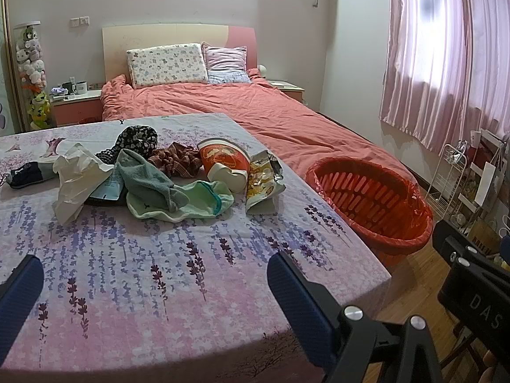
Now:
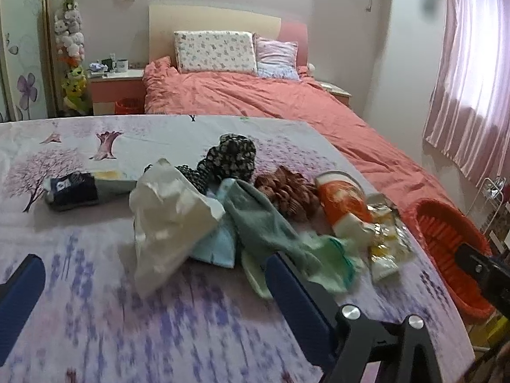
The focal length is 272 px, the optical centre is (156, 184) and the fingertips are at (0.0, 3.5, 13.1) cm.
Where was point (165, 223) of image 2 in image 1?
[71, 175]
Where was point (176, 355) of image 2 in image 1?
[79, 254]
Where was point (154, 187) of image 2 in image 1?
[65, 156]
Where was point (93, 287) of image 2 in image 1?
[34, 224]
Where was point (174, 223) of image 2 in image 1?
[76, 174]
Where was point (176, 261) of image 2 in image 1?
[80, 199]
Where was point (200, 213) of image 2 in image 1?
[93, 168]
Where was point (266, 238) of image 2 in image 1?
[137, 180]
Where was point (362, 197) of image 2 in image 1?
[241, 155]
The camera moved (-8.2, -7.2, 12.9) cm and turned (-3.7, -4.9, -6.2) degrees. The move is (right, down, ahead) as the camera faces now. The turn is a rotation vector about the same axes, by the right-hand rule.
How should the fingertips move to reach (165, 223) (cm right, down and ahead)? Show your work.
Match in image 1: (71, 175)
Lens distortion: small
With the camera's turn undone = (71, 175) rotated by (3.7, 4.9, 6.2) degrees = (98, 150)
Parallax in y = 150 - 223 = -73 px
Pixels from centre = 150 - 184 = -34 px
Depth = (focal length * move down - pixels from centre * move ahead) / parallax = (272 * (-7.2) - (-34) * 12.9) / (-73) = (-1958.4 - (-438.6)) / (-73) = -1519.8 / (-73) = 20.8 cm
Right of the camera = (x - centre x) * depth / focal length = (165 - 156) * 20.8 / 272 = 0.7 cm
Down from the camera = (y - centre y) * depth / focal length = (223 - 184) * 20.8 / 272 = 3.0 cm
From the fingertips = (right, down, depth) - fingertips = (0.7, 3.0, 20.8) - (0.0, 3.5, 13.1) = (0.7, -0.5, 7.7) cm
Between the fingers? no
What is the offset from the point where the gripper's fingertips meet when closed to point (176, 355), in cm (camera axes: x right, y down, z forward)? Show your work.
Match in image 1: (79, 254)
Lens distortion: too large to triangulate
Depth ~ 16.7 cm
Right of the camera ~ 1.4 cm
Down from the camera ~ 12.3 cm
From the fingertips = (right, down, depth) - fingertips = (1.4, 12.3, 16.7) - (0.0, 3.5, 13.1) = (1.4, 8.8, 3.6) cm
Between the fingers? no
